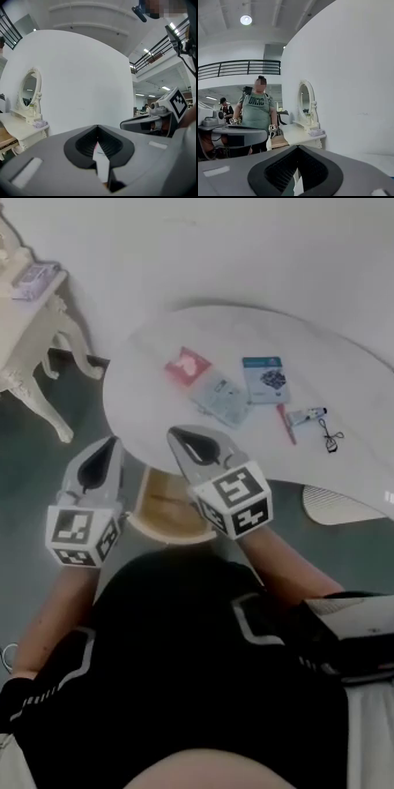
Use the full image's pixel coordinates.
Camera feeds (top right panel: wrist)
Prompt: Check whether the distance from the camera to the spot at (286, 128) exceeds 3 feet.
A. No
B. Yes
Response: B. Yes

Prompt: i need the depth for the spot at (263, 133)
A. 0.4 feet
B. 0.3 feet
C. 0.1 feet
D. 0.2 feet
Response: A. 0.4 feet

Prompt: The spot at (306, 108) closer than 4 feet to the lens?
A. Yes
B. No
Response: B. No

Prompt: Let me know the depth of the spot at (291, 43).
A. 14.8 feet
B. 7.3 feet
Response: B. 7.3 feet

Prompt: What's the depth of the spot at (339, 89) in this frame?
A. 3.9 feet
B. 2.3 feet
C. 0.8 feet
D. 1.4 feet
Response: B. 2.3 feet

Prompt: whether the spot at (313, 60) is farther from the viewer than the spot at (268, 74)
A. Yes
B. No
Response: B. No

